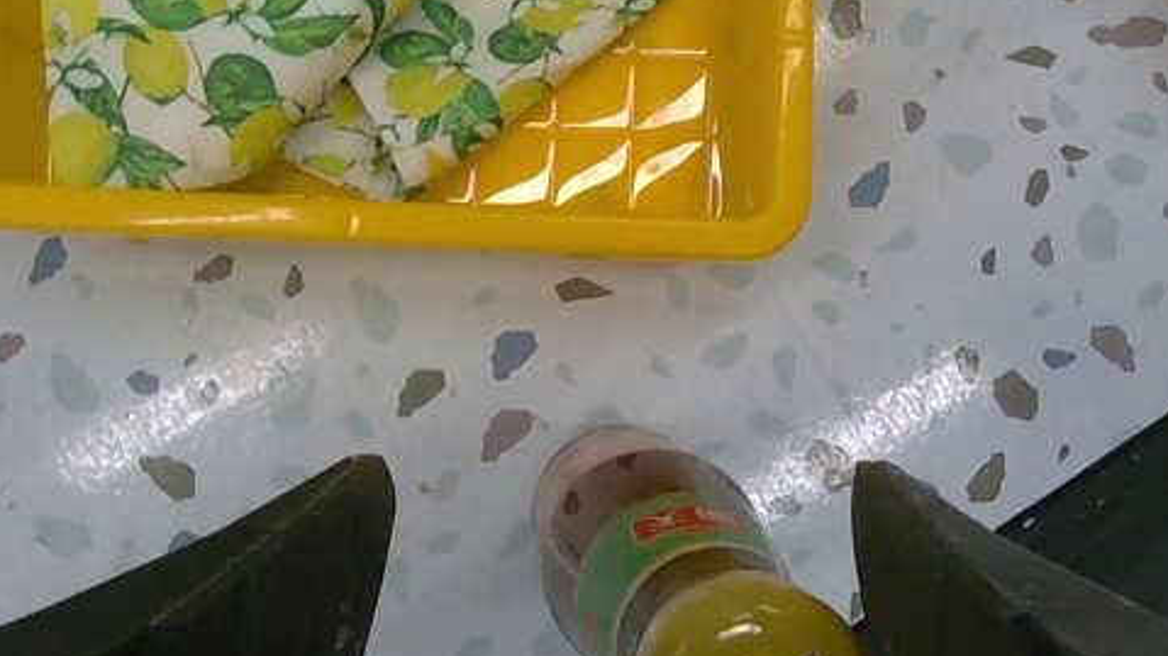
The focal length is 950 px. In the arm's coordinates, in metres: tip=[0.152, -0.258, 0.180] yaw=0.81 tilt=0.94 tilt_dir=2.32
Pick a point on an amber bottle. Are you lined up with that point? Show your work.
Amber bottle: at (683, 588)
Spot straight below the gripper: (607, 466)
Error right in the picture ≈ 0.010 m
Error up in the picture ≈ -0.014 m
Picture right, in the arm's axes = (cos(yaw), sin(yaw)) = (cos(0.81), sin(0.81)) = (0.689, 0.724)
Picture up, in the arm's axes = (-sin(yaw), cos(yaw)) = (-0.724, 0.689)
Move = error right × picture right + error up × picture up = 0.010 × (0.689, 0.724) + (-0.014) × (-0.724, 0.689) = (0.017, -0.002) m
New position = tip + move = (0.152, -0.258) + (0.017, -0.002) = (0.169, -0.260) m
Distance to move = √(0.017² + (-0.002)²) = 0.017 m
Lined up (within 0.02 m)? 0.017 < 0.02, so yes
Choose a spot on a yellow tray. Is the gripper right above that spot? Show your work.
Yellow tray: at (786, 28)
Spot straight below the gripper: (607, 466)
Error right in the picture ≈ 0.050 m
Error up in the picture ≈ 0.119 m
Picture right, in the arm's axes = (cos(yaw), sin(yaw)) = (cos(0.81), sin(0.81)) = (0.689, 0.724)
Picture up, in the arm's axes = (-sin(yaw), cos(yaw)) = (-0.724, 0.689)
Move = error right × picture right + error up × picture up = 0.050 × (0.689, 0.724) + 0.119 × (-0.724, 0.689) = (-0.052, 0.118) m
New position = tip + move = (0.152, -0.258) + (-0.052, 0.118) = (0.100, -0.140) m
Distance to move = √((-0.052)² + 0.118²) = 0.129 m
Lined up (within 0.02 m)? 0.129 ≥ 0.02, so no
